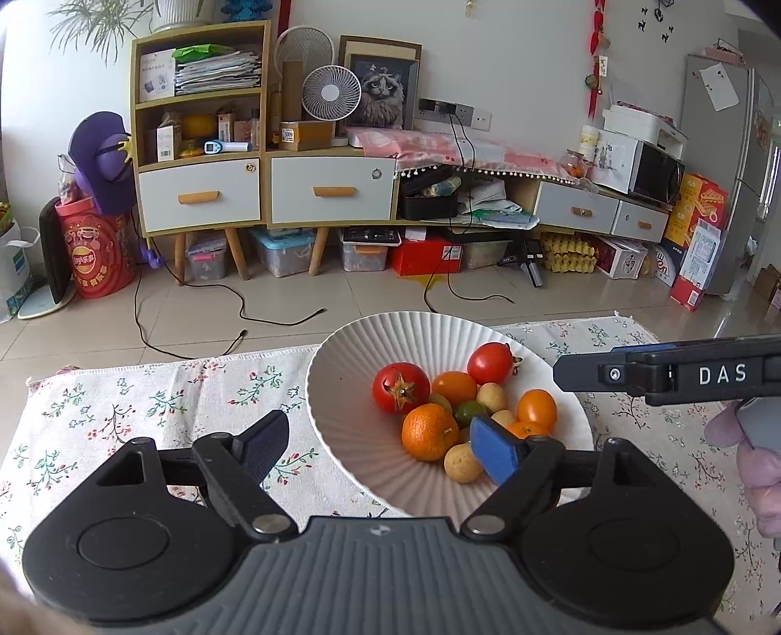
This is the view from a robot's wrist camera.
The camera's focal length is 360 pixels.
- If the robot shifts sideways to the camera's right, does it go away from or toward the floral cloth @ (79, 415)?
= away from
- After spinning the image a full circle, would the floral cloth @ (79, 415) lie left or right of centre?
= left
